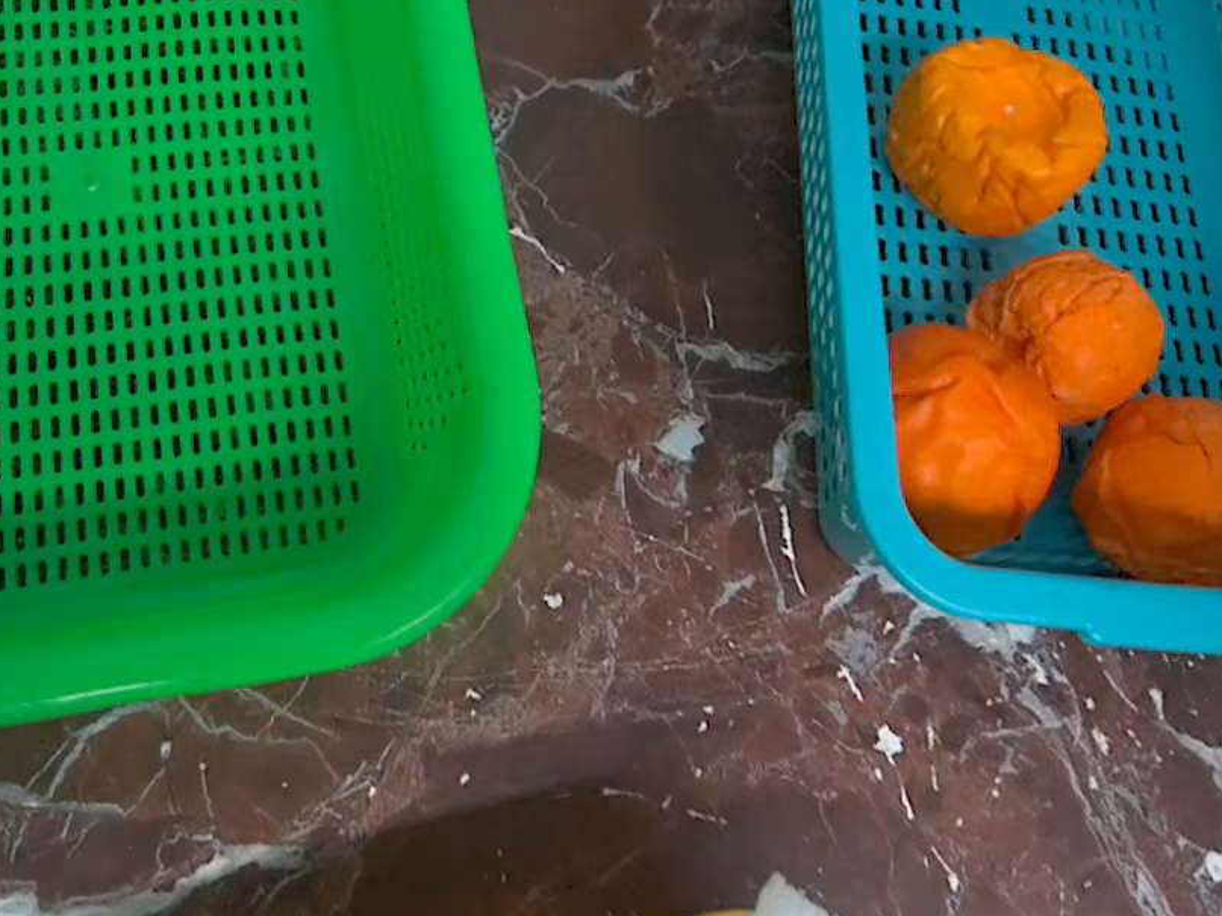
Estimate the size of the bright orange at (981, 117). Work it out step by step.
Real size ≈ 7.1 cm
Endpoints: (925, 61), (1065, 201)
Apparent size = √((1065 - 925)² + (201 - 61)²) = 198 px
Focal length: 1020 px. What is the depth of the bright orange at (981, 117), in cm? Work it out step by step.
Distance from the camera = focal length × real size / apparent size = 1020 × 7.1 / 198 = 36.6 cm
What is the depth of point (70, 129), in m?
0.385
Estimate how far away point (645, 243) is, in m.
0.410
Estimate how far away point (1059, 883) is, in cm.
35.1
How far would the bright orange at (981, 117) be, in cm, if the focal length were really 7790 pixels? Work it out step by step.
Distance from the camera = focal length × real size / apparent size = 7790 × 7.1 / 198 = 279.3 cm
